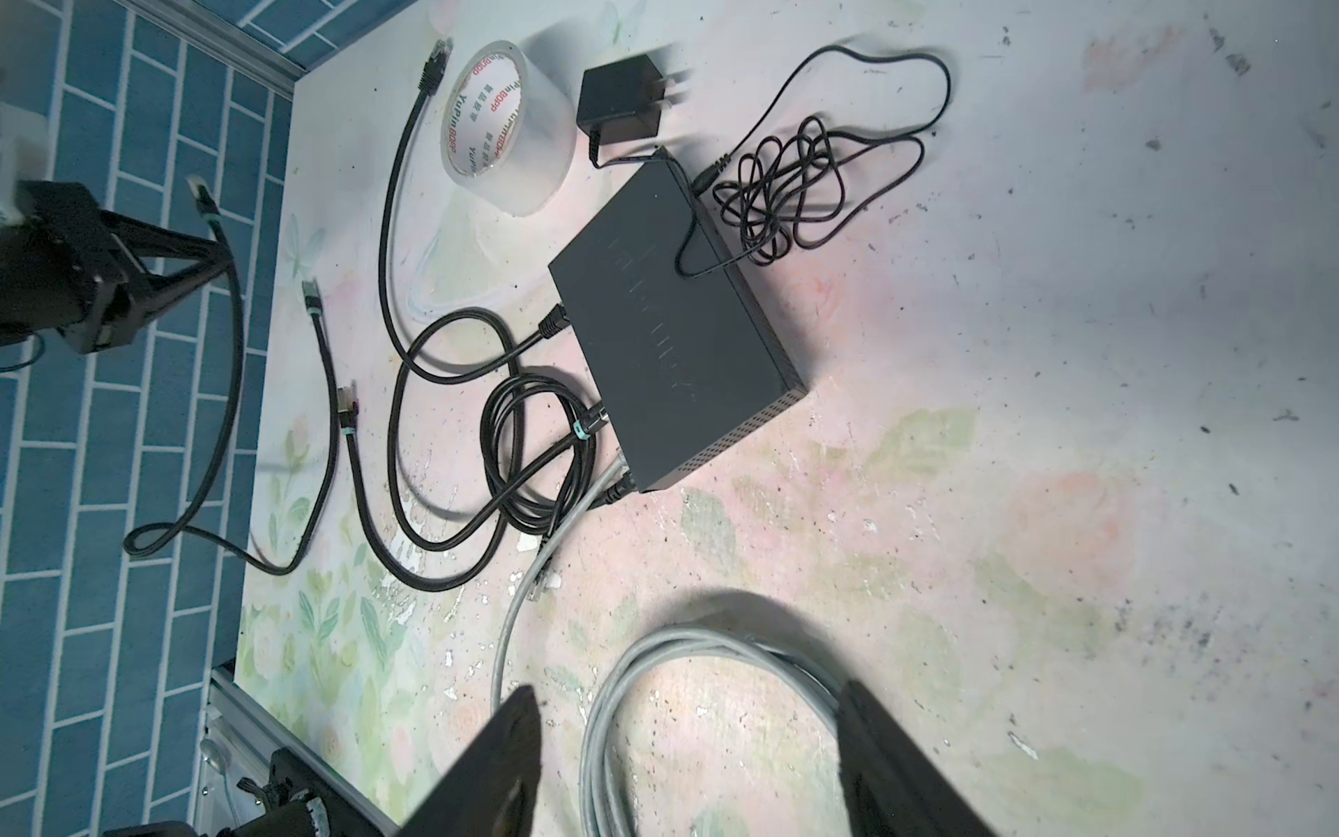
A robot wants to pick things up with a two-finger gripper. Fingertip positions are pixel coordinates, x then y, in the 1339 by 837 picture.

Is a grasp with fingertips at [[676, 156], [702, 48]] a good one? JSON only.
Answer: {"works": false, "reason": "misses"}

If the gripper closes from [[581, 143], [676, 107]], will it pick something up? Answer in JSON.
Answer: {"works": true}

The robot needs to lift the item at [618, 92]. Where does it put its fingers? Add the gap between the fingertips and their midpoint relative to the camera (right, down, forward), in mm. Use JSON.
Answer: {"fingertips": [[588, 182], [673, 58]], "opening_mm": 88, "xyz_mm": [-34, -193, 309]}

